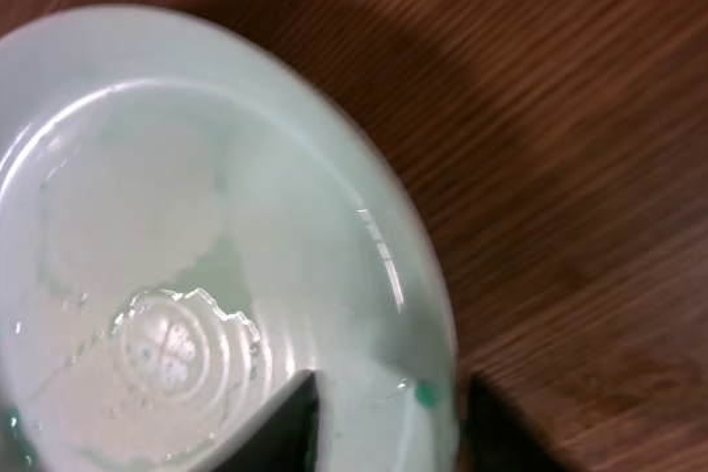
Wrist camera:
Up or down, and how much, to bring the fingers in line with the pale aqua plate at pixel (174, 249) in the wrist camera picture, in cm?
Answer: 1.4 centimeters up
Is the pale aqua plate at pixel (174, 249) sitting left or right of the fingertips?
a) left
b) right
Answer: a) left
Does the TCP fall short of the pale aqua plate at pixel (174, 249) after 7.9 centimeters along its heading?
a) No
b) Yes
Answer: a) No
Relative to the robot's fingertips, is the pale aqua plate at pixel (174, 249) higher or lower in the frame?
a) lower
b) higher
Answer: b) higher
